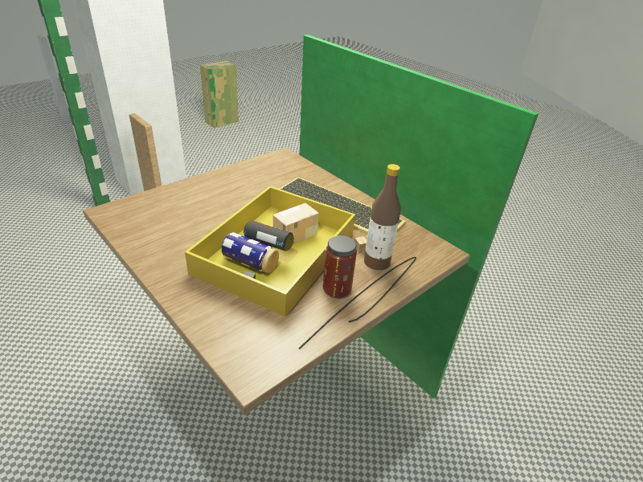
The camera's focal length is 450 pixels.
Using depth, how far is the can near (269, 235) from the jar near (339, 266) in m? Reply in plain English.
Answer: Straight-line distance, the can near (269, 235) to the jar near (339, 266): 0.23m.
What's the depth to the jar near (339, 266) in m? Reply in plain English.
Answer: The camera is separated from the jar near (339, 266) by 1.09m.
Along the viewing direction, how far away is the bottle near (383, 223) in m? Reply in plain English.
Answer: The range from the camera to the bottle near (383, 223) is 1.17m.
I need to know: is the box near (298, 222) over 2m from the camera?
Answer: No.
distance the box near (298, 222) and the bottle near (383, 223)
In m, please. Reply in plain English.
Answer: The distance of the box near (298, 222) from the bottle near (383, 223) is about 0.26m.
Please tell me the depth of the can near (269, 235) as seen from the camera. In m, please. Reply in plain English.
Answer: The depth of the can near (269, 235) is 1.21m.
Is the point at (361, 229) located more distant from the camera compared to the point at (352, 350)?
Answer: No.
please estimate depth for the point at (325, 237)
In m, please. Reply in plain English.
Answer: The point at (325, 237) appears at a camera distance of 1.36m.
